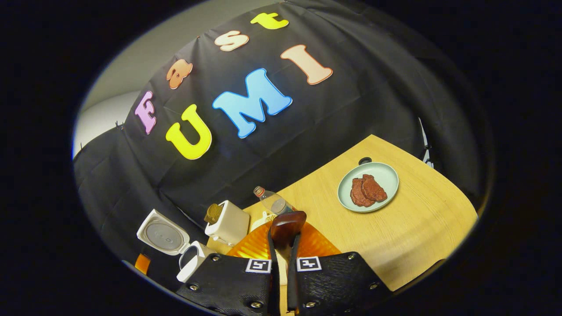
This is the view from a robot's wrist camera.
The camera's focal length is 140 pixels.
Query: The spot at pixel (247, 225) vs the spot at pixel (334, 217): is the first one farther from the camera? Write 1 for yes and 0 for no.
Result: 1
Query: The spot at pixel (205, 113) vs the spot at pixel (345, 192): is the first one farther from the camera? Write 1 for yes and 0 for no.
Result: 1
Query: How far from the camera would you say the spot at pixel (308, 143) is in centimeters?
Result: 72.1 cm.
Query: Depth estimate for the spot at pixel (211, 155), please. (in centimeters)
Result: 74.5 cm.
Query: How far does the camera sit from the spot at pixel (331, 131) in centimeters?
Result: 69.2 cm.
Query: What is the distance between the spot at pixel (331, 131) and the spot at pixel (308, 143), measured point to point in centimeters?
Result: 14.4 cm.
